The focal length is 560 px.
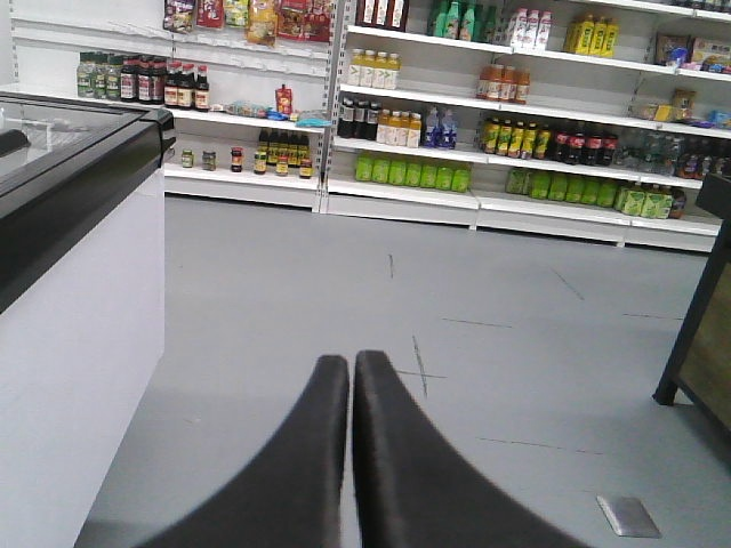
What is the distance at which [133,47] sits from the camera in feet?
10.699

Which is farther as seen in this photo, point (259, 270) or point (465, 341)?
point (259, 270)

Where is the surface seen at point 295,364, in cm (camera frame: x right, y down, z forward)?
(-17.5, 35.8, 178.3)

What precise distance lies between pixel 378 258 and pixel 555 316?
2.726 feet

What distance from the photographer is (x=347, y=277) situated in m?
2.443

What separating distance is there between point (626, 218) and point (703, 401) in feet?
6.202

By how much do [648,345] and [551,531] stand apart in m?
2.451

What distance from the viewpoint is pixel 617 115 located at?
3469 millimetres

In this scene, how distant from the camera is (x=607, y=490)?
144.7 centimetres

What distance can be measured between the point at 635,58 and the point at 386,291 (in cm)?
224.3

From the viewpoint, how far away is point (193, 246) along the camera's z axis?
100.75 inches

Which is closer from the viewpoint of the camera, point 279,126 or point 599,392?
point 599,392

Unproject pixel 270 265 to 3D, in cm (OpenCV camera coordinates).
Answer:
(-35.3, 6.2, 247.1)

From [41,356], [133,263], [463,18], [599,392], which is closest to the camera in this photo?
[41,356]

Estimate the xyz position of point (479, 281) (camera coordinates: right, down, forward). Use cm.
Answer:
(59.1, 13.9, 259.9)

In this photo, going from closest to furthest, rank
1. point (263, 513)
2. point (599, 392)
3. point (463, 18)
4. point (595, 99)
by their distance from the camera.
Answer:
point (263, 513), point (599, 392), point (463, 18), point (595, 99)

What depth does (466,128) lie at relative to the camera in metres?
3.468

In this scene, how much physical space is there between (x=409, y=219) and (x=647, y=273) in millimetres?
1284

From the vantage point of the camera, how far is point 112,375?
2.791 ft

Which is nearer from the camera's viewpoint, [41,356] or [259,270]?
[41,356]

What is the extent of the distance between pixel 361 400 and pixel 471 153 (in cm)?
326.7

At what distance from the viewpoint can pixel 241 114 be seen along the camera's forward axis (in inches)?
124.32

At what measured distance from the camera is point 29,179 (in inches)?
22.32
